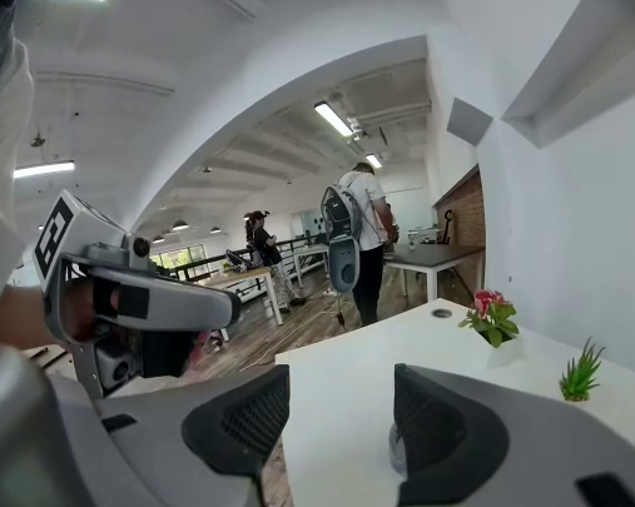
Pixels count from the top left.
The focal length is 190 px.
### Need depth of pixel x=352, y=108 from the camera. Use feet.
9.7

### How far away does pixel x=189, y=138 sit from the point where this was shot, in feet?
5.8

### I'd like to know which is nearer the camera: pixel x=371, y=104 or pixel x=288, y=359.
pixel x=288, y=359

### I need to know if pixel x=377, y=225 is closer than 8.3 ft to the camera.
Yes.

